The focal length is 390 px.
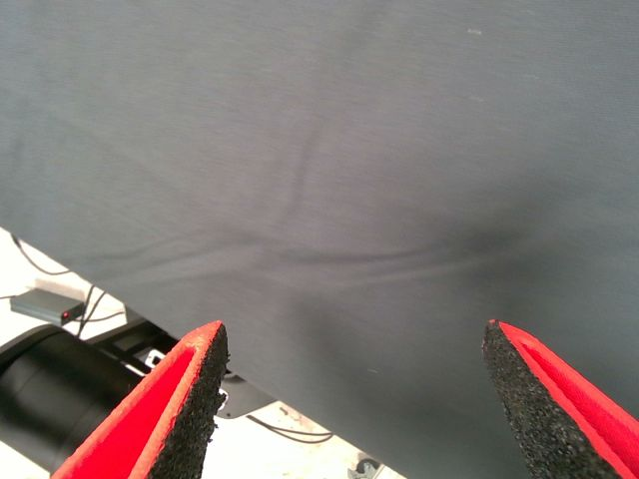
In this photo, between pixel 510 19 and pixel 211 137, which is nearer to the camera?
pixel 510 19

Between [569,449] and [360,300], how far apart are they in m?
0.08

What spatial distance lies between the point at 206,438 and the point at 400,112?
106 mm

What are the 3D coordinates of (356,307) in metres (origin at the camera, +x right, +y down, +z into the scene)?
(0.013, 0.023, 0.144)

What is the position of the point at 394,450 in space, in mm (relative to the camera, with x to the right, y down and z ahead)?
(30, 84, 157)

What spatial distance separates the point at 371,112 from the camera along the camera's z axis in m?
0.12

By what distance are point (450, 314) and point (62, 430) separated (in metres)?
0.46

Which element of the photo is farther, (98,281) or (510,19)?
(98,281)

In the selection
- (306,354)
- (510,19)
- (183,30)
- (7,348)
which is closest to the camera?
(510,19)

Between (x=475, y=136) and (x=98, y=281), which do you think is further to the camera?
(x=98, y=281)

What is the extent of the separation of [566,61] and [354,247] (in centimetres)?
8.4

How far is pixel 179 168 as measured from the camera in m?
0.14

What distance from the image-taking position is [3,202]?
0.562ft

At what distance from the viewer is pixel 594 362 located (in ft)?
0.42

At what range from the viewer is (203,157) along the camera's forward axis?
0.14 m

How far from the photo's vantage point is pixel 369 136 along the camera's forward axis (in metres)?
0.13

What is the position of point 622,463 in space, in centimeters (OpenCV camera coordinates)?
(4.7, 3.4, 5.9)

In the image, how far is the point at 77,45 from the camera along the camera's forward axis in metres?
0.14

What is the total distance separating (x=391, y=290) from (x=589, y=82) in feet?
0.28

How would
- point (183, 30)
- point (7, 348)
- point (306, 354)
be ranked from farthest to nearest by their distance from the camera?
point (7, 348), point (306, 354), point (183, 30)

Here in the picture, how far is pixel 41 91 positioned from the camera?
0.15 metres

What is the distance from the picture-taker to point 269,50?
0.13 metres

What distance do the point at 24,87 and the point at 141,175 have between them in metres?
0.06
